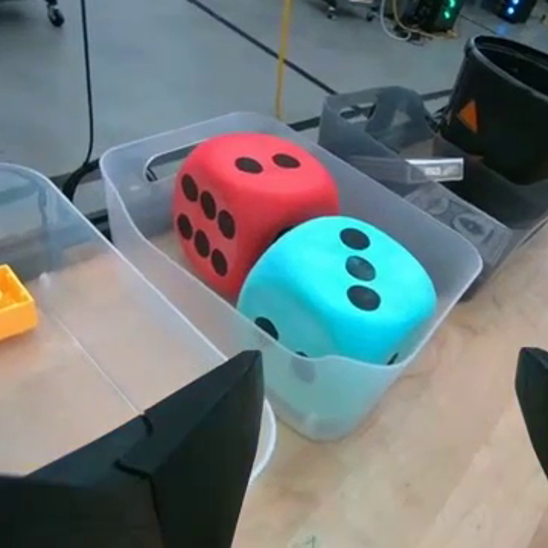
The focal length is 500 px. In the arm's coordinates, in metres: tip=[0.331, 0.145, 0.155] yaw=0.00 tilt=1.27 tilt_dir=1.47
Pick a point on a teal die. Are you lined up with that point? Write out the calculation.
Teal die: pixel (340, 291)
Spot straight below the gripper: below the image
Gap right in the image ≈ 0.011 m
Gap up in the image ≈ 0.106 m
Image right, in the arm's axes = (cos(yaw), sin(yaw)) = (cos(0.00), sin(0.00)) = (1.000, 0.000)
Image up, in the arm's axes = (-sin(yaw), cos(yaw)) = (0.000, 1.000)
Move = gap right · image right + gap up · image up = 0.011 · (1.000, 0.000) + 0.106 · (0.000, 1.000) = (0.011, 0.106) m
Goal = tip + move = (0.331, 0.145) + (0.011, 0.106) = (0.342, 0.251) m
Length of the move = √(0.011² + 0.106²) = 0.107 m
Lined up (within 0.02 m)? 0.107 ≥ 0.02, so no
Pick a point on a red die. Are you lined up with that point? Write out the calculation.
Red die: pixel (254, 187)
Spot straight below the gripper: below the image
Gap right in the image ≈ -0.041 m
Gap up in the image ≈ 0.171 m
Image right, in the arm's axes = (cos(yaw), sin(yaw)) = (cos(0.00), sin(0.00)) = (1.000, 0.000)
Image up, in the arm's axes = (-sin(yaw), cos(yaw)) = (0.000, 1.000)
Move = gap right · image right + gap up · image up = -0.041 · (1.000, 0.000) + 0.171 · (0.000, 1.000) = (-0.041, 0.171) m
Goal = tip + move = (0.331, 0.145) + (-0.041, 0.171) = (0.290, 0.316) m
Length of the move = √((-0.041)² + 0.171²) = 0.176 m
Lined up (within 0.02 m)? 0.176 ≥ 0.02, so no
